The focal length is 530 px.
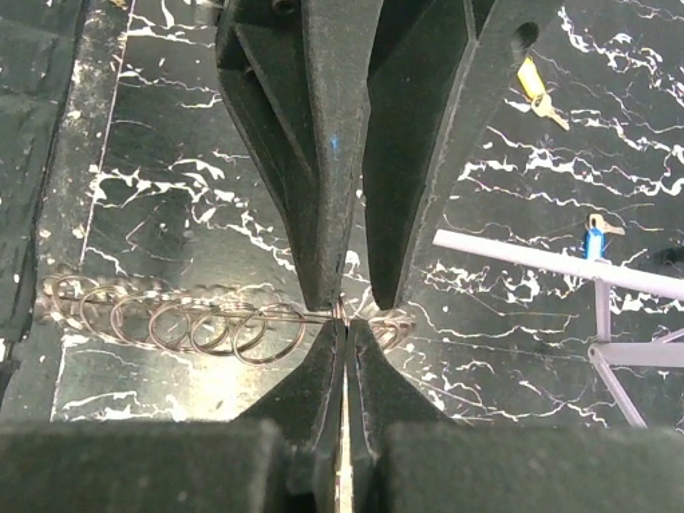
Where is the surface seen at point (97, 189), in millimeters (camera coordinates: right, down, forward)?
(-170, -46, 367)

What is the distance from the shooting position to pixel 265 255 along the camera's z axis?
0.405 meters

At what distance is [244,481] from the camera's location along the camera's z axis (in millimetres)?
31

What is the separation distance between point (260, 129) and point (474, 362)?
0.363 meters

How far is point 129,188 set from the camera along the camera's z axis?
375 millimetres

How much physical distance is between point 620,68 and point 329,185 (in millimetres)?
603

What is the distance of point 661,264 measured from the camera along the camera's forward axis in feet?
1.889

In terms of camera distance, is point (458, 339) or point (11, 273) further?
point (458, 339)

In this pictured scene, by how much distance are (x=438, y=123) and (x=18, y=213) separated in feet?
1.062

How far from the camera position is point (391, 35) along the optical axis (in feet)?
0.479

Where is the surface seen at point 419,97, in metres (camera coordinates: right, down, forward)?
(0.020, -0.042, 0.138)

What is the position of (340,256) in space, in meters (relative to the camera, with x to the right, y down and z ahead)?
(0.000, 0.000, 0.136)

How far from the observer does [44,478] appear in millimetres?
31

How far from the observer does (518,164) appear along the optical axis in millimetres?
515

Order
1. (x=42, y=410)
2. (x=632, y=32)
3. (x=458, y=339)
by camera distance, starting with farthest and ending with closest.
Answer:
1. (x=632, y=32)
2. (x=458, y=339)
3. (x=42, y=410)

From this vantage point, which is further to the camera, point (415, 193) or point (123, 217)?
point (123, 217)

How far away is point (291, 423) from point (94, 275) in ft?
1.062

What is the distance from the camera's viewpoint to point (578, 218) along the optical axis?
21.10 inches

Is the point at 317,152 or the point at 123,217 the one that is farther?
the point at 123,217

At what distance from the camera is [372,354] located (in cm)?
11.4

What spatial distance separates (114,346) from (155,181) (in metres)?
0.119

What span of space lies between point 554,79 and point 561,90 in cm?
1.3

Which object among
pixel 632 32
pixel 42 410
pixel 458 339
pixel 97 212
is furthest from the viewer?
pixel 632 32
